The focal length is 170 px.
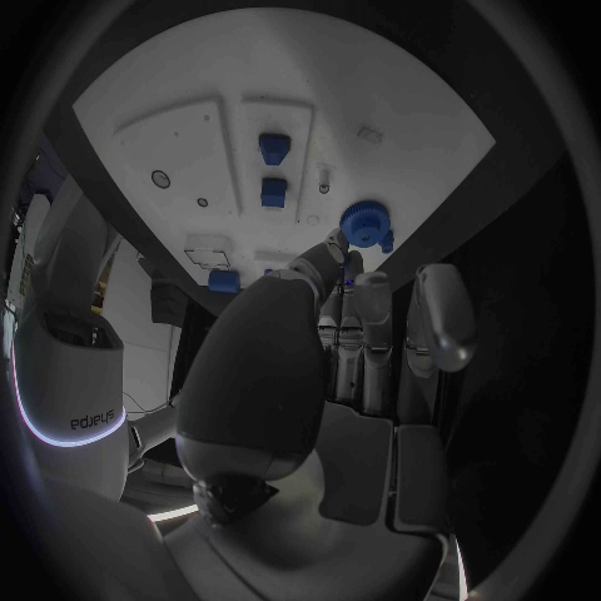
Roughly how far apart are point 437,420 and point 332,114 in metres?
1.12

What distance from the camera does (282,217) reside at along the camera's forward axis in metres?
0.17

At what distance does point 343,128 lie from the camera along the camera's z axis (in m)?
0.10

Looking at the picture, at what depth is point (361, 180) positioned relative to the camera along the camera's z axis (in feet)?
0.44

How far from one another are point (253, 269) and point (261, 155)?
20.2 centimetres

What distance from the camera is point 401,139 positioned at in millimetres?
95

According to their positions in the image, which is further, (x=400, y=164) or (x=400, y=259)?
(x=400, y=259)

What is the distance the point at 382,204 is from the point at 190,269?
0.35m

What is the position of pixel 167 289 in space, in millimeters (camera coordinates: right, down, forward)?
(-1335, -95, 1355)

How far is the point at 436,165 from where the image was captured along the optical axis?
4.05 inches

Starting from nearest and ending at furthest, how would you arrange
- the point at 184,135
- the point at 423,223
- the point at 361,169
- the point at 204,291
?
the point at 184,135 < the point at 361,169 < the point at 423,223 < the point at 204,291

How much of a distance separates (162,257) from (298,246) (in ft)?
0.91

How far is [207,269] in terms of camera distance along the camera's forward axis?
11.64 inches

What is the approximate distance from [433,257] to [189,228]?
1.204 ft

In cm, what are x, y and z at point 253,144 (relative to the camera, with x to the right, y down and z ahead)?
(-3.7, -9.4, 10.3)

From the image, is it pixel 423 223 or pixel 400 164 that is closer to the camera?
pixel 400 164

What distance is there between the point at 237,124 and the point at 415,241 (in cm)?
23.2

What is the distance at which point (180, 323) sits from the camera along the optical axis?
145.4cm

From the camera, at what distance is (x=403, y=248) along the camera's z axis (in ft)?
0.70

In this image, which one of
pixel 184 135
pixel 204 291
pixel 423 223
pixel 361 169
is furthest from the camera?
pixel 204 291

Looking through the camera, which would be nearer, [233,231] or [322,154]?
[322,154]

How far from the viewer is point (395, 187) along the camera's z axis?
0.13 m

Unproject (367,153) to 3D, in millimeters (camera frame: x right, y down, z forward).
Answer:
(52, -95, 110)
